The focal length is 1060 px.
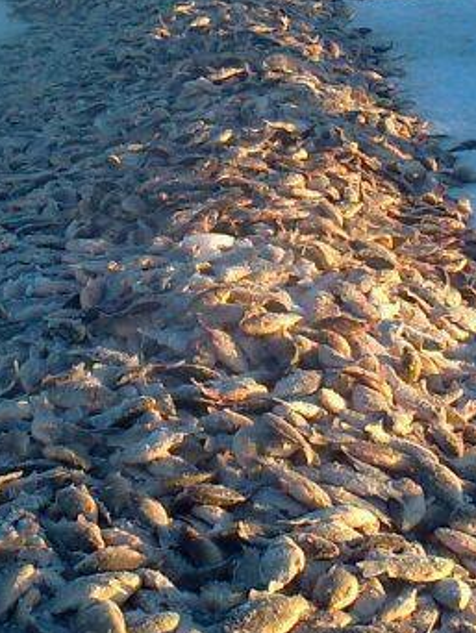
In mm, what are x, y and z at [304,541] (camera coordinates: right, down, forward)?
(161, 554, 2661)

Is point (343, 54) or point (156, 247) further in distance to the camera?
point (343, 54)

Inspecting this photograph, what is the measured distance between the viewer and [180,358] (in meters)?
3.41

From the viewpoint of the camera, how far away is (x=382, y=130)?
18.8 feet

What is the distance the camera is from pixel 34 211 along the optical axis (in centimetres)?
479

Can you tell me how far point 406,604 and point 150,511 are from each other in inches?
25.8

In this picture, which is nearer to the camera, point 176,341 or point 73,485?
point 73,485

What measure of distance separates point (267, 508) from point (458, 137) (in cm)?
375

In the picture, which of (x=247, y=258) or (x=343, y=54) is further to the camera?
(x=343, y=54)

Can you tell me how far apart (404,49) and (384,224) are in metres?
3.27

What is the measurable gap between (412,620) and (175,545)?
59 cm

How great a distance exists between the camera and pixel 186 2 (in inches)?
304

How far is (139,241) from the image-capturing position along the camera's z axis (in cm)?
428

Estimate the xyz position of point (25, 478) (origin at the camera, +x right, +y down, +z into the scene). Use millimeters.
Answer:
(-574, 437, 2830)

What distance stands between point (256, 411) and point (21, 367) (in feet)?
2.63

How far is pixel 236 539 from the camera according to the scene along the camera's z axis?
2703 mm

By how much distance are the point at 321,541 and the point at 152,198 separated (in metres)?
2.30

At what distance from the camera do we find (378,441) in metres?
3.21

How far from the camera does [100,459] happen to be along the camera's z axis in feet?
9.58

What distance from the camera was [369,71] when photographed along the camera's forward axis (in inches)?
272

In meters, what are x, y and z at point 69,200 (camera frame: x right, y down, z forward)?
(-0.78, -0.53, 4.82)

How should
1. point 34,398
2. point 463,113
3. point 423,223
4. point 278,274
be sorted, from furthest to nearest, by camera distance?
point 463,113 → point 423,223 → point 278,274 → point 34,398

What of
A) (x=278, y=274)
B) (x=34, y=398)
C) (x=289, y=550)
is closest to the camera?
(x=289, y=550)
